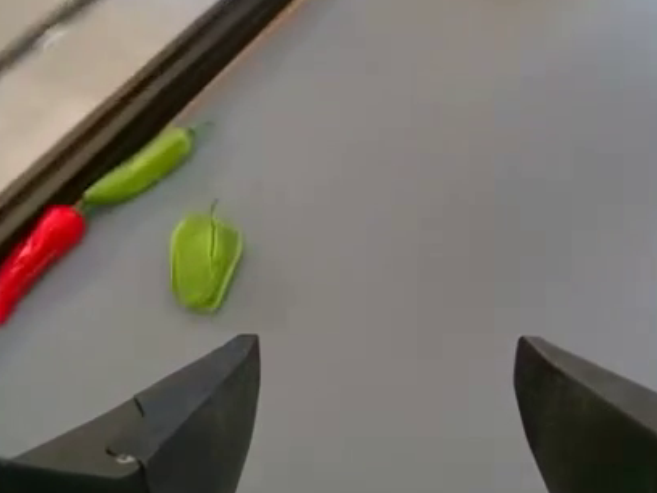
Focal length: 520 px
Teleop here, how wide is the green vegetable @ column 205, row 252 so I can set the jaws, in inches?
1.1 in
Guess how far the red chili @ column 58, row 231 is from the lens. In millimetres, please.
215 mm
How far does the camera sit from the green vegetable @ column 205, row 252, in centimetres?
20.7 cm
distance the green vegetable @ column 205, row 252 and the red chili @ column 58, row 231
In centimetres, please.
6.4 cm
